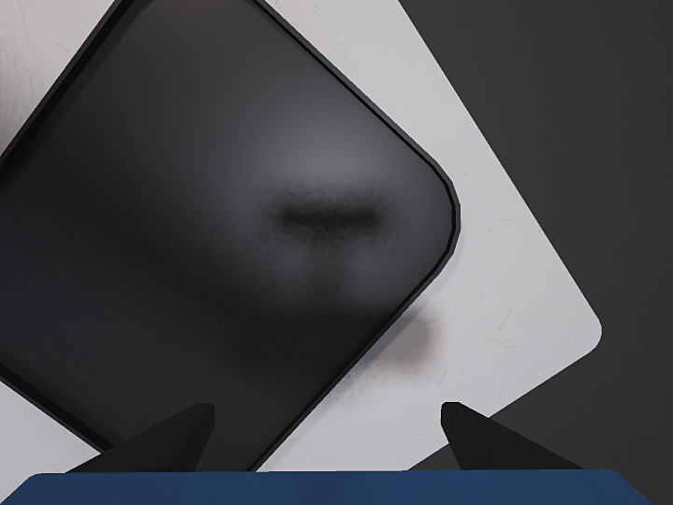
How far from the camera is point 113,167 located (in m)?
0.220

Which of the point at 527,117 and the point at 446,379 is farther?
the point at 446,379

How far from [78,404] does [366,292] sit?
0.673 ft

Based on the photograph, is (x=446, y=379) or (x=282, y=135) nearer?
(x=282, y=135)

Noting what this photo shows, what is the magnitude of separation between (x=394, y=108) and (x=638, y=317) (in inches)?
8.35

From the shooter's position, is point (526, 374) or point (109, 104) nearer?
point (109, 104)

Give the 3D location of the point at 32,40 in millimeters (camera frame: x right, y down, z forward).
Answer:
(-177, -123, 212)

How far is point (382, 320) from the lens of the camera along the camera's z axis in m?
0.236

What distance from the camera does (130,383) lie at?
0.786 feet

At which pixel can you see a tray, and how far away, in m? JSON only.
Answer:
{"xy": [207, 229], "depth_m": 0.226}

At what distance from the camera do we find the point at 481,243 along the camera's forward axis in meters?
0.233

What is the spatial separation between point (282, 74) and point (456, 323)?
7.47 inches

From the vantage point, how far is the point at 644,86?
22.1cm

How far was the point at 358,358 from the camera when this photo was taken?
0.232 m

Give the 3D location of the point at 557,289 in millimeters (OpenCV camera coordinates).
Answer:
(145, 25, 238)

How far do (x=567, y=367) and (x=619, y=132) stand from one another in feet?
0.507

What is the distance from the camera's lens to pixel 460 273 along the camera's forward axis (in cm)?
23.6

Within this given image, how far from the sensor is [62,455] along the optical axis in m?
0.250
